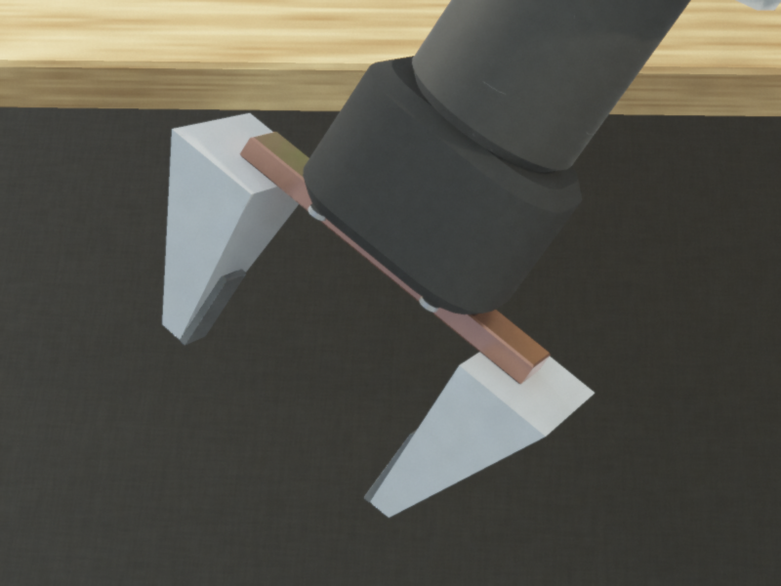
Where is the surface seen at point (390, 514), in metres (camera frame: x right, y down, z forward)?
(0.000, 0.054, 0.423)

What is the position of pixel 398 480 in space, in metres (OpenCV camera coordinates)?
(0.002, 0.045, 0.417)

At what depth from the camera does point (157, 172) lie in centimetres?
153.2

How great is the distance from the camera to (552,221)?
390mm

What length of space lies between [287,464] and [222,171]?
38.43 inches

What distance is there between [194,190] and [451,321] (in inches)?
2.72

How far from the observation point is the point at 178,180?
41.5 cm

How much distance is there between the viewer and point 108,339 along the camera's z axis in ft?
4.723

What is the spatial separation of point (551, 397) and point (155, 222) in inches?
44.29

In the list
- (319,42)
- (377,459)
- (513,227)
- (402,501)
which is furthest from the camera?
(377,459)

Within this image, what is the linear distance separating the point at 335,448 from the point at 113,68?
716 millimetres

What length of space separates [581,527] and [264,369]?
29.0 cm

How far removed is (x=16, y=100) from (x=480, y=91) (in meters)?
0.381

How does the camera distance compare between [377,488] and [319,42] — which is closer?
[377,488]

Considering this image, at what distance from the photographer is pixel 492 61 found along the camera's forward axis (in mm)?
375

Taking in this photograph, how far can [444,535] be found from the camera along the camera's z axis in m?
1.328

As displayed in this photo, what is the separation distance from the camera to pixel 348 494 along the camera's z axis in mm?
1351

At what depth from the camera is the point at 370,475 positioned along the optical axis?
4.460ft

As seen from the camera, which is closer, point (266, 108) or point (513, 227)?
point (513, 227)

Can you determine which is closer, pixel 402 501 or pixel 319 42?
pixel 402 501

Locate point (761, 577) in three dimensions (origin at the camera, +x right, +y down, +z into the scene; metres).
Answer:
(0.279, 0.213, 1.297)

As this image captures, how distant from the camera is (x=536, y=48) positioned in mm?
371

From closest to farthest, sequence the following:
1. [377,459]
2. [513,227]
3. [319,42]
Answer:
[513,227], [319,42], [377,459]
